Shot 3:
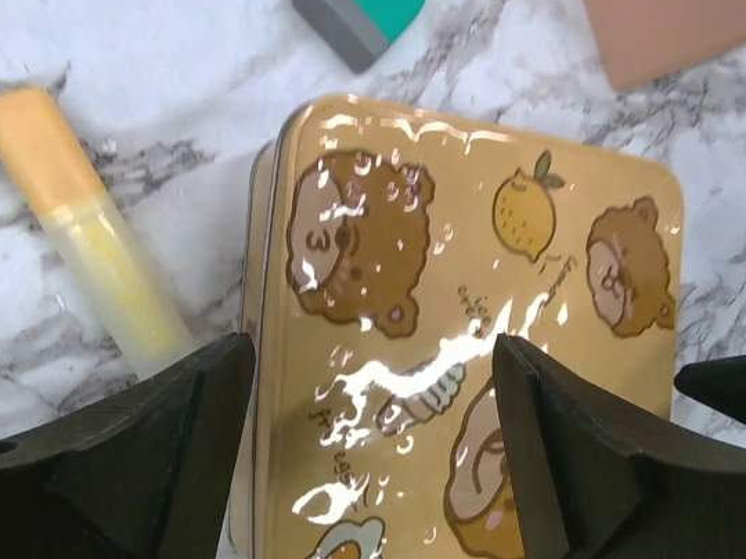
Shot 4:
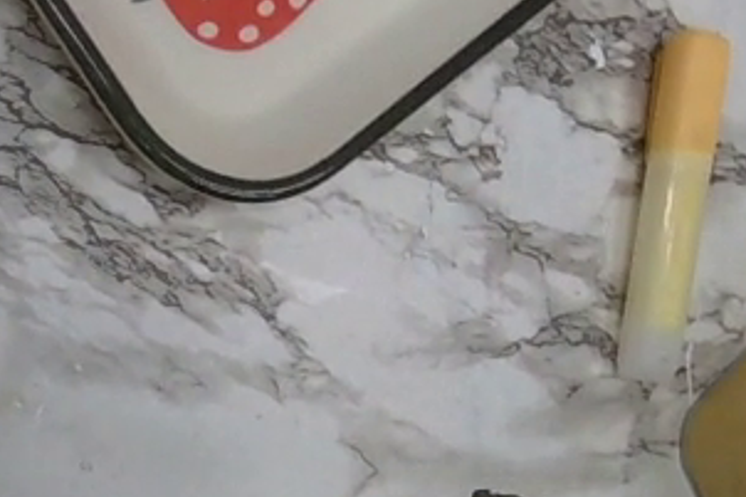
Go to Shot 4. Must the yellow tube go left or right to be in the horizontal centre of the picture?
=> Left
